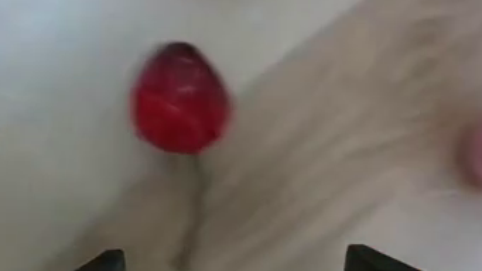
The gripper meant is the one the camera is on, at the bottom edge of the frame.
Prompt: Which horizontal and vertical shift centers the end effector on the red cherry seen at (180,98), in mm?
Response: left by 12 mm / up by 40 mm

Prompt: I'd like the distance from the camera to the red cherry seen at (180,98). Use mm.
Response: ~94 mm

